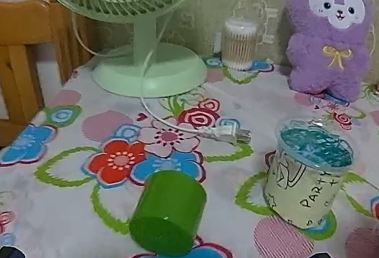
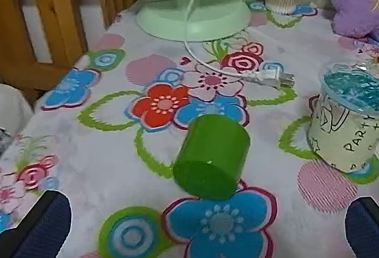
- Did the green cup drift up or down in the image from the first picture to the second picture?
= up
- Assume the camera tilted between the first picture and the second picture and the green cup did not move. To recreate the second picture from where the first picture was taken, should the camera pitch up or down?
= down
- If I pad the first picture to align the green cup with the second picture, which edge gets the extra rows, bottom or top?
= bottom
